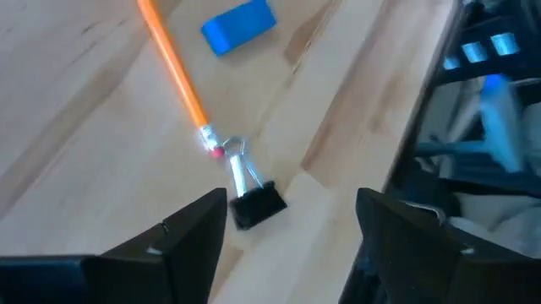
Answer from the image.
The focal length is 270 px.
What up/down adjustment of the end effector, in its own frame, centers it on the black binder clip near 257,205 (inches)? For the arm to point straight at the black binder clip near 257,205, its up/down shift in the gripper's own frame is 1.4 in down.
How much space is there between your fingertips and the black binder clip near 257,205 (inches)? The black binder clip near 257,205 lies roughly 2.8 in from the fingertips.
